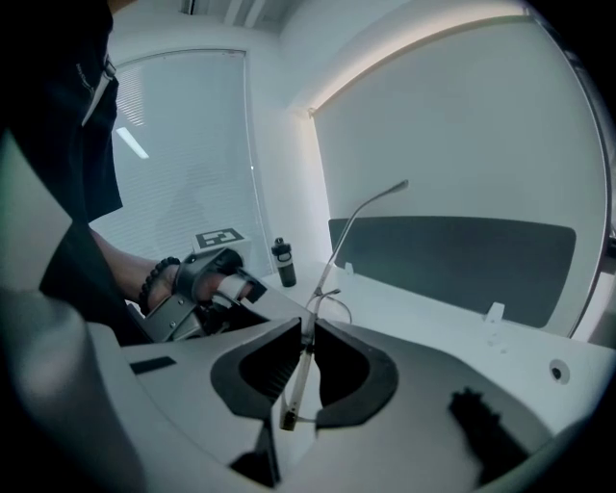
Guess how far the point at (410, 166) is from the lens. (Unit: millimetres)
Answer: I'd estimate 458 millimetres.
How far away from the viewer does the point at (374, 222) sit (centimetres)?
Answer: I'd estimate 46.9 centimetres.
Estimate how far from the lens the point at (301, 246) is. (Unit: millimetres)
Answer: Roughly 865 millimetres.
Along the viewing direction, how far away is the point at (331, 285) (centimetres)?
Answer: Roughly 58.4 centimetres from the viewpoint.
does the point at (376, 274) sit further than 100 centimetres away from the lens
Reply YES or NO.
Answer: NO
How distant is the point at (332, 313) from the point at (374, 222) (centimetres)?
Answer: It comes to 32.7 centimetres.
